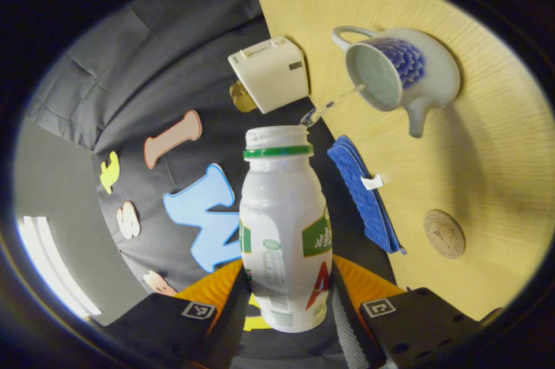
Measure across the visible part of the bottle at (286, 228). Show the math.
Physical size ≈ 5.2 cm
Edges: (239, 228), (330, 228)
Size in pixels = 330 - 239 = 91 px
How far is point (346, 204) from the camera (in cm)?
54.0
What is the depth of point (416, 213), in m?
0.266
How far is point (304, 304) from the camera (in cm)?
9.7
